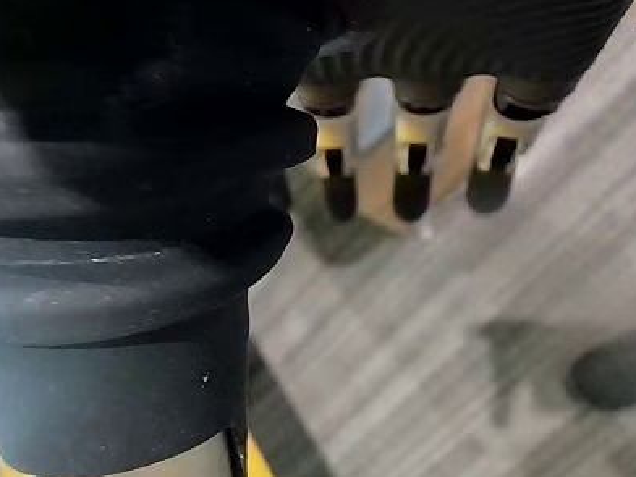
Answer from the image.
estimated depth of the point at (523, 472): 51 centimeters
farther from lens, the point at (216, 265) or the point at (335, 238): The point at (335, 238)
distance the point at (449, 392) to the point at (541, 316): 14 centimeters
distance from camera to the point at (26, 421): 7 centimeters
